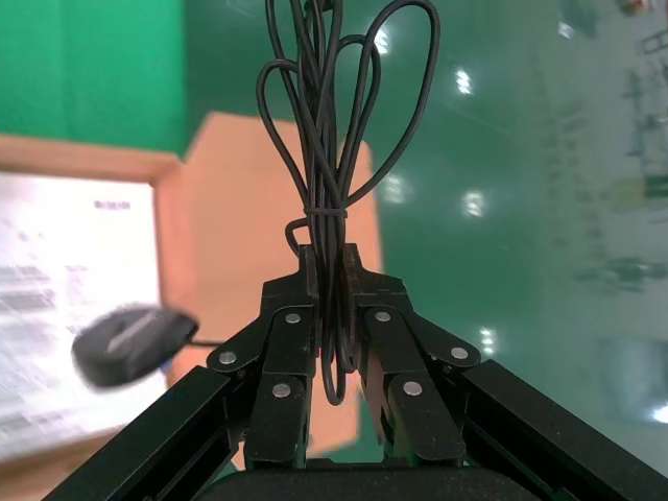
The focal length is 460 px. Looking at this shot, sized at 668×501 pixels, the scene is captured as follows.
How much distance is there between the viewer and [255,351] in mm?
102

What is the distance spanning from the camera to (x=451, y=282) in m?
0.666

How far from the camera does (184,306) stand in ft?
1.226

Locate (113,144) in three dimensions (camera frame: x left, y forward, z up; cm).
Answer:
(20.1, 40.1, 9.7)

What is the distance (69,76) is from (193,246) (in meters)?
0.186

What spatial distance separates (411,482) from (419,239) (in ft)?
1.888

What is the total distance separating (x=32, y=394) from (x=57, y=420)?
28mm

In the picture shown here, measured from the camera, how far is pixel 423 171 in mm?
665

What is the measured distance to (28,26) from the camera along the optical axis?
36.3cm

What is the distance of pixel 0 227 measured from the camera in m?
0.326

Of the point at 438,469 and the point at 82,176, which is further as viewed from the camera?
the point at 82,176

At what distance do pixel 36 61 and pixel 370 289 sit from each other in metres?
0.389

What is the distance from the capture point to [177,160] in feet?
1.279

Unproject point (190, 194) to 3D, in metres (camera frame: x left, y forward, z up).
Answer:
(0.125, 0.389, 0.049)

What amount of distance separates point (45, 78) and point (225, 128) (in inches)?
6.14

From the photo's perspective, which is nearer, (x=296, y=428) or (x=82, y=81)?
(x=296, y=428)

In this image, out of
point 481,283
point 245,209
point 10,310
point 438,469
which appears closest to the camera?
point 438,469

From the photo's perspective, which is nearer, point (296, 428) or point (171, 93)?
point (296, 428)

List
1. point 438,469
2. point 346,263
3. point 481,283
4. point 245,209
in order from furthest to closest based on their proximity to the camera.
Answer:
point 481,283 > point 245,209 > point 346,263 > point 438,469

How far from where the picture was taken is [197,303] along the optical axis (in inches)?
14.78

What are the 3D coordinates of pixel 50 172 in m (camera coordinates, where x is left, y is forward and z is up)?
(0.231, 0.354, 0.064)

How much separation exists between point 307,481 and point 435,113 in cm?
71.5

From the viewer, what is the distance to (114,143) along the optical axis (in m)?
0.402
